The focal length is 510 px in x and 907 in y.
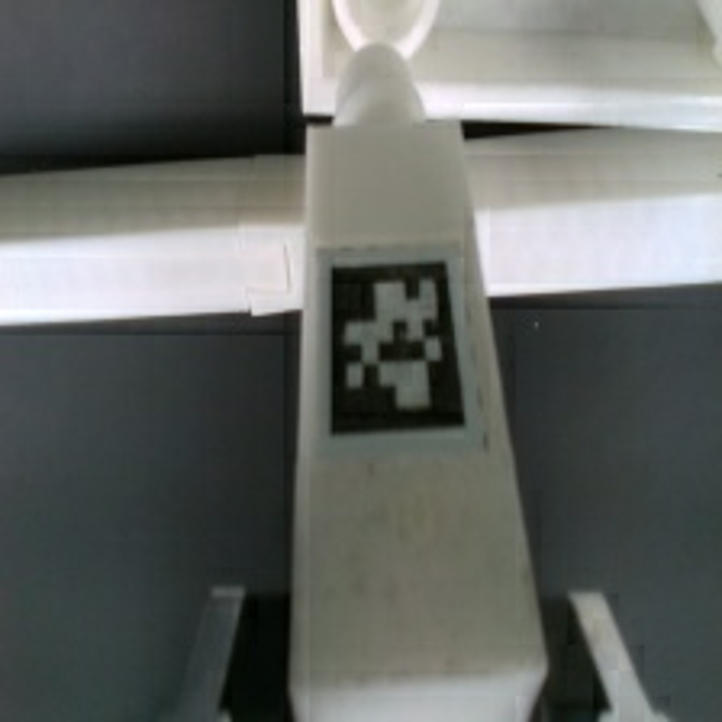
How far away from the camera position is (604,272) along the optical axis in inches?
6.97

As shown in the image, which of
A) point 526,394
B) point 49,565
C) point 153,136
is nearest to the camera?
point 153,136

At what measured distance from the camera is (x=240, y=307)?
0.19m

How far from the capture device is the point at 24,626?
12.53 inches

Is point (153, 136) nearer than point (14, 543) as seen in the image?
Yes

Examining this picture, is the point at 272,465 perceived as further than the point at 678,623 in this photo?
No

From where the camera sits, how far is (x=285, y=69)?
0.608 feet

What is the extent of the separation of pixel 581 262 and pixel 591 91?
3.4cm

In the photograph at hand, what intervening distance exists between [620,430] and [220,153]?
19.6 cm

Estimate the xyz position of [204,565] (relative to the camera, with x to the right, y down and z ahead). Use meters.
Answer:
(-0.093, 0.068, 0.292)

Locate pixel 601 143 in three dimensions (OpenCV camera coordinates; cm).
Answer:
(8.5, -4.3, 18.5)

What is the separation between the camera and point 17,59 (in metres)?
0.19

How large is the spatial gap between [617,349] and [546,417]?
1.39 inches

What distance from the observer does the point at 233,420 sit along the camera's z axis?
25.1cm

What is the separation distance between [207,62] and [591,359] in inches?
6.95

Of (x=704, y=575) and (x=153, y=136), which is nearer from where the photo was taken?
(x=153, y=136)

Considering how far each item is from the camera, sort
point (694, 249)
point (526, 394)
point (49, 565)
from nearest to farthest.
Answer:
point (694, 249), point (526, 394), point (49, 565)

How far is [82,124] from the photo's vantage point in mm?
195

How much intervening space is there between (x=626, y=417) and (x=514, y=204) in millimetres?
113

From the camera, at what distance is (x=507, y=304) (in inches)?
8.72

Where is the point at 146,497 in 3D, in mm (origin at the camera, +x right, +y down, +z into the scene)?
(-117, 43, 273)

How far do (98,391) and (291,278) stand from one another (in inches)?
4.85

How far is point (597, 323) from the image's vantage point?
0.22m
